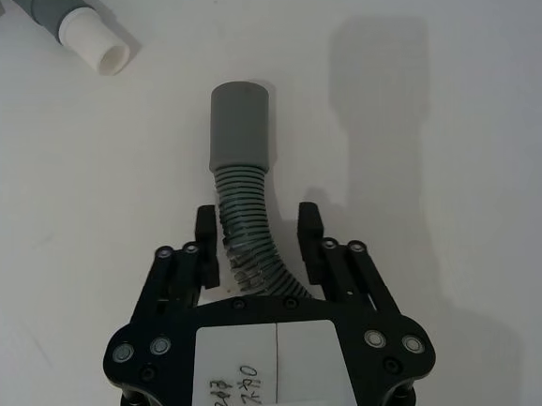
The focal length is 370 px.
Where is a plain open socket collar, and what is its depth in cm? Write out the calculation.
Location: (239, 128)
Edges: (239, 82), (239, 165)
Size in pixels = 165 - 82 = 83 px
Actual size ≈ 4.2 cm
Distance = focal length * actual size / size in pixels = 370 * 4.2 / 83 = 18.7 cm
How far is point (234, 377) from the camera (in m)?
0.095
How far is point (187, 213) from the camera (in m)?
0.193
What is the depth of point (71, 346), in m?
0.188
